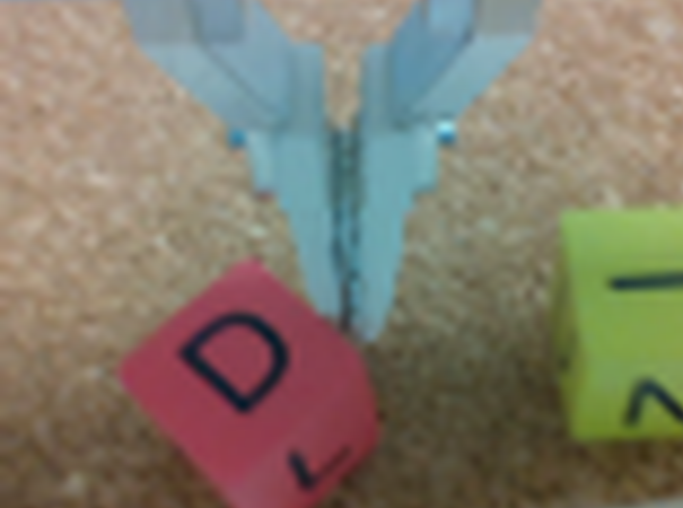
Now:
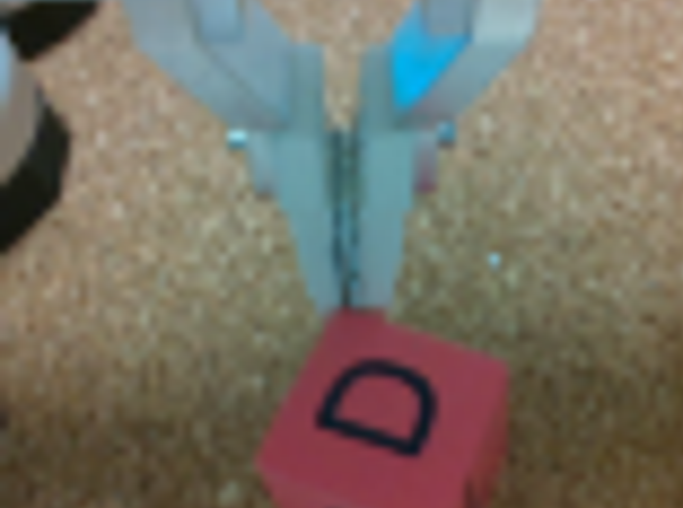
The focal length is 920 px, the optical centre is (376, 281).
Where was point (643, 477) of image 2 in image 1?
[461, 421]
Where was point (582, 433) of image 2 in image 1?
[405, 388]
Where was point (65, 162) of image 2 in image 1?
out of view
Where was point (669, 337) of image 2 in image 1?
[480, 292]
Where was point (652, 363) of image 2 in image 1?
[465, 317]
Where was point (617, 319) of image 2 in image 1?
[433, 281]
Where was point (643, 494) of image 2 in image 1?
[461, 436]
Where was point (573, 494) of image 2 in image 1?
[399, 444]
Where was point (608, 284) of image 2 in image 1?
[424, 250]
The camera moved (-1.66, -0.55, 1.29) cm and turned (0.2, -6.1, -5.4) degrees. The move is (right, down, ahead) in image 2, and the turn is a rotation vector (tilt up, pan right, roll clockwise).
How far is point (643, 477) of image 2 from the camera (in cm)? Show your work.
Same point in image 1: (461, 421)
Lens distortion: small
Corrected for the turn = (461, 421) rotated by (-0.2, 6.1, 5.4) degrees = (547, 439)
Disparity in x = 547 - 643 = -96 px
Pixels from centre = 547 - 376 = 171 px
Depth = (focal length * move right - pixels from centre * move ahead) / disparity = (920 * (-1.66) - 171 * 1.29) / (-96) = (-1527.2 - 220.59) / (-96) = -1747.79 / (-96) = 18.2 cm
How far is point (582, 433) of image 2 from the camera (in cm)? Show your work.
Same point in image 1: (405, 388)
Lens distortion: small
Corrected for the turn = (405, 388) rotated by (-0.2, 6.1, 5.4) degrees = (493, 399)
Disparity in x = 493 - 582 = -89 px
Pixels from centre = 493 - 376 = 117 px
Depth = (focal length * move right - pixels from centre * move ahead) / disparity = (920 * (-1.66) - 117 * 1.29) / (-89) = (-1527.2 - 150.93) / (-89) = -1678.13 / (-89) = 18.9 cm
